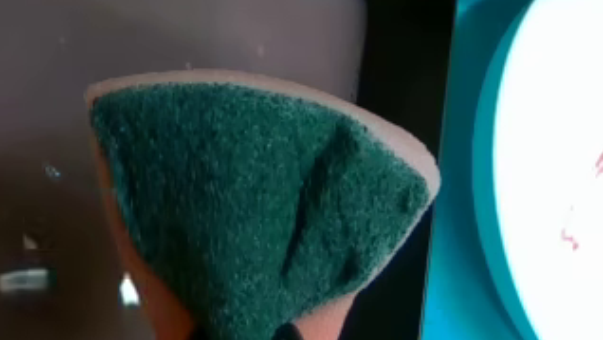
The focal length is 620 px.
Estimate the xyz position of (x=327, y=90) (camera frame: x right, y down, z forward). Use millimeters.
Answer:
(8, -27, 212)

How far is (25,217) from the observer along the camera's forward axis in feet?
0.525

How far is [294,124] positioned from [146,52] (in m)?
0.112

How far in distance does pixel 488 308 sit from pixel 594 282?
1.87 inches

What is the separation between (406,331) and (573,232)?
10.4 centimetres

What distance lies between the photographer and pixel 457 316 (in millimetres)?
223

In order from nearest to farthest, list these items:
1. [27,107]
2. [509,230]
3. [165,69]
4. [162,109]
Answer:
[162,109]
[27,107]
[165,69]
[509,230]

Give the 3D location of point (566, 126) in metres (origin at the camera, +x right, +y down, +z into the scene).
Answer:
(0.101, -0.017, 0.246)

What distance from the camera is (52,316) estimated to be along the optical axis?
0.524 feet

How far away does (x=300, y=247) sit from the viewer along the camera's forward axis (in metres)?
0.086

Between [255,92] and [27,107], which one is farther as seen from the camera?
[27,107]

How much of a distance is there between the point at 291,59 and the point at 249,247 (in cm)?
13.1

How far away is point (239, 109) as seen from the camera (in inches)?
3.33

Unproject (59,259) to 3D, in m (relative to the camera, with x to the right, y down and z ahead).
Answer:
(-0.066, 0.024, 0.163)

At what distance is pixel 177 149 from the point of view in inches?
3.29

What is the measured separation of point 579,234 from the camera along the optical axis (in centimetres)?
24.4

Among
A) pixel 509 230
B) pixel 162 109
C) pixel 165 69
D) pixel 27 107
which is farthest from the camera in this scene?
pixel 509 230

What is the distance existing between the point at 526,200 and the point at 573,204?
2.4 centimetres

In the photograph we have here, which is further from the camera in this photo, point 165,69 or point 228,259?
point 165,69

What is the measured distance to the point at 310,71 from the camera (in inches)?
8.26

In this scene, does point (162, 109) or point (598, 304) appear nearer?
point (162, 109)

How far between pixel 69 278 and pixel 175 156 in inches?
3.82

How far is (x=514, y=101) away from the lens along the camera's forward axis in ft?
0.770
